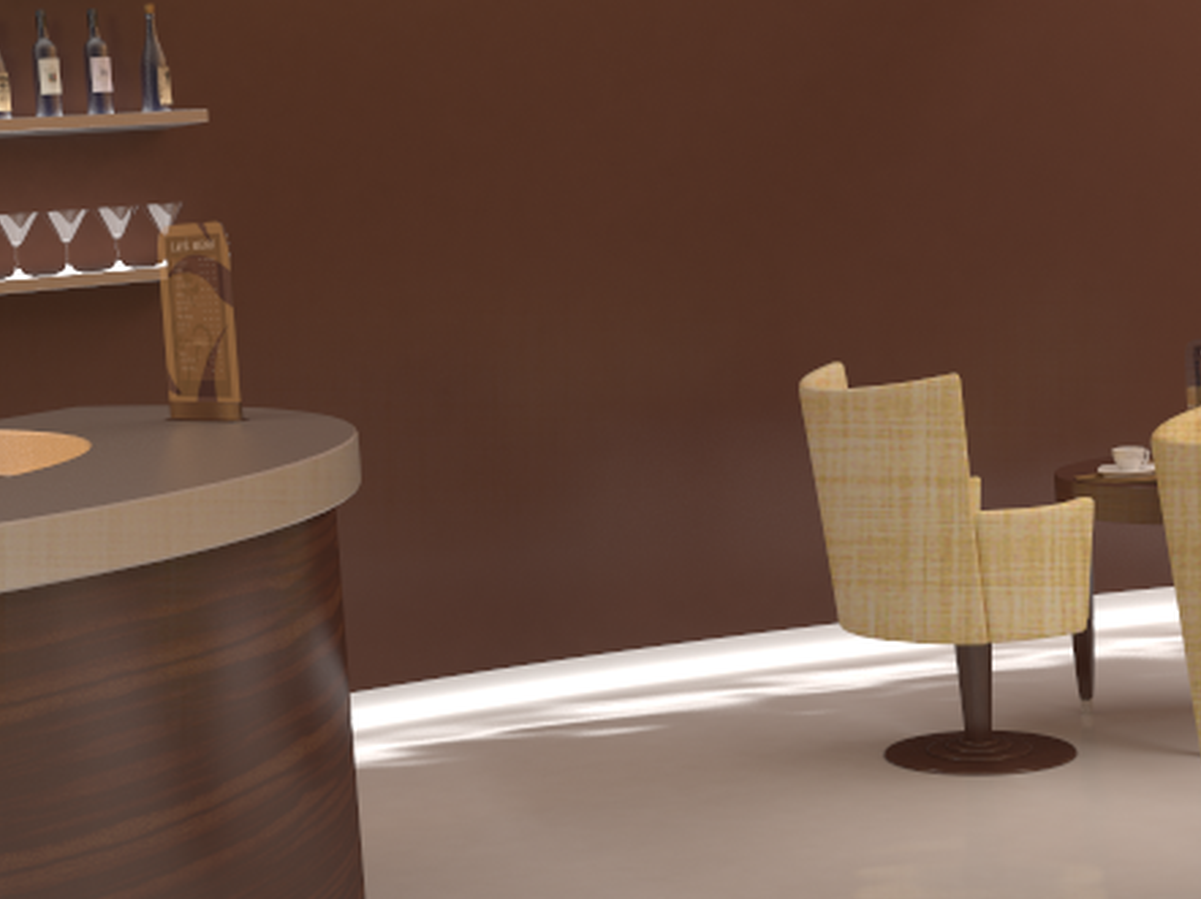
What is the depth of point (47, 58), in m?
6.48
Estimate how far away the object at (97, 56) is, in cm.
659.8
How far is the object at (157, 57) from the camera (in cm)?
668.8
